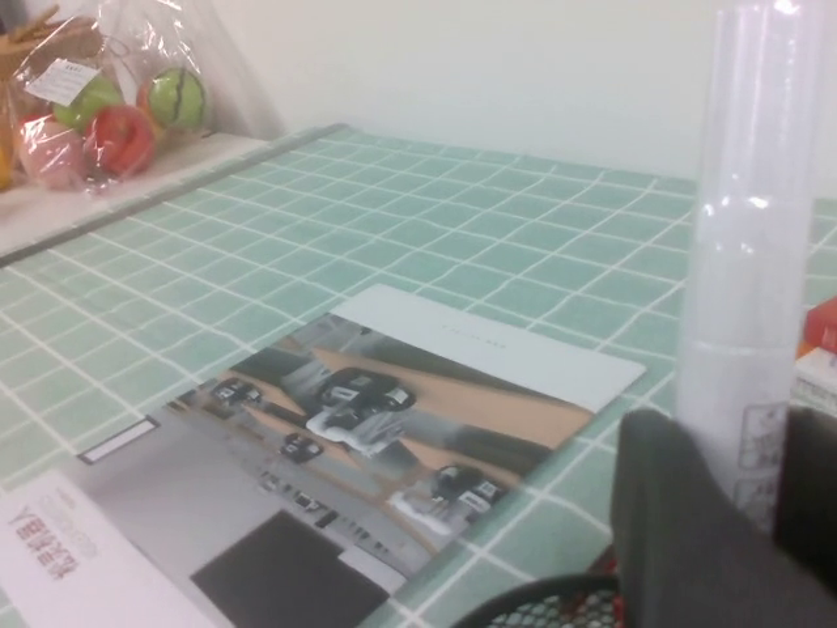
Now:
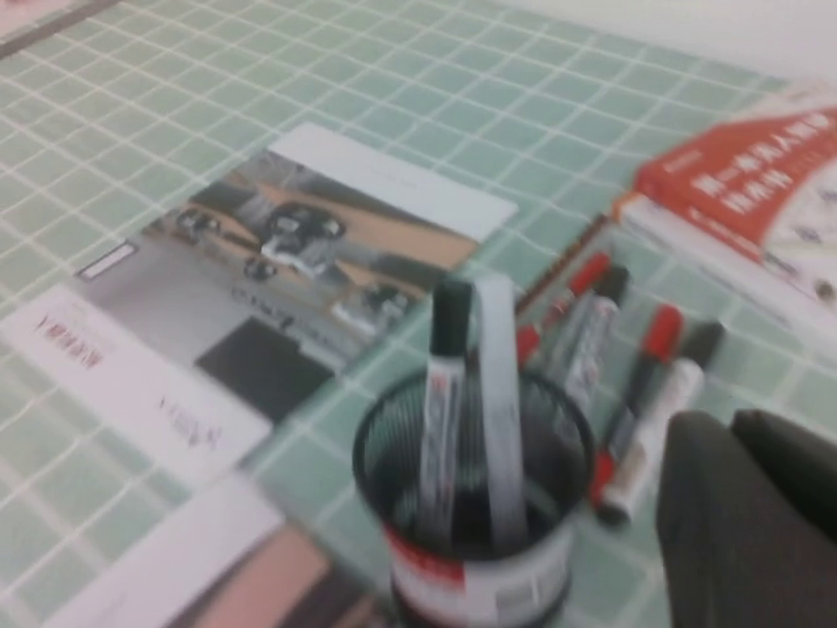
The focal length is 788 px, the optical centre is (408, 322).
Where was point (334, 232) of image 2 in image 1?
[400, 402]
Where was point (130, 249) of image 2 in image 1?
[149, 426]
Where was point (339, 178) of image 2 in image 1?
[411, 341]
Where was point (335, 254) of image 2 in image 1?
[399, 429]
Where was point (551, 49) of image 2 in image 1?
[665, 203]
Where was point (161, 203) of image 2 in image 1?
[198, 374]
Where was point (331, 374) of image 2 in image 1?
[382, 596]
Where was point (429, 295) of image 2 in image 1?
[525, 482]
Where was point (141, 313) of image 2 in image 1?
[143, 505]
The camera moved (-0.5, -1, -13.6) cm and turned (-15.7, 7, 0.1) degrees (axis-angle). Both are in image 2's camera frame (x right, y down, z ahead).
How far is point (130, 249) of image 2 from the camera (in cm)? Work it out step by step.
In image 1: (149, 426)
Lens distortion: small
Without the rotation = (149, 426) rotated by (15.7, -7, -0.1) degrees = (36, 209)
Shift in x = 36 - 130 = -94 px
Pixels from centre = 36 - 408 = -372 px
Depth = (focal length * move right - pixels from centre * move ahead) / shift = (788 * (-0.5) - (-372) * (-13.6)) / (-94) = (-394 - 5059.2) / (-94) = -5453.2 / (-94) = 58.0 cm
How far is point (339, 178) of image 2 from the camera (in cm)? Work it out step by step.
In image 1: (411, 341)
Lens distortion: small
Without the rotation = (411, 341) rotated by (15.7, -7, -0.1) degrees = (312, 120)
Shift in y = 120 - 178 = -58 px
Pixels from centre = 120 - 322 = -202 px
Depth = (focal length * move down - pixels from centre * move ahead) / shift = (788 * (-1) - (-202) * (-13.6)) / (-58) = (-788 - 2747.2) / (-58) = -3535.2 / (-58) = 61.0 cm
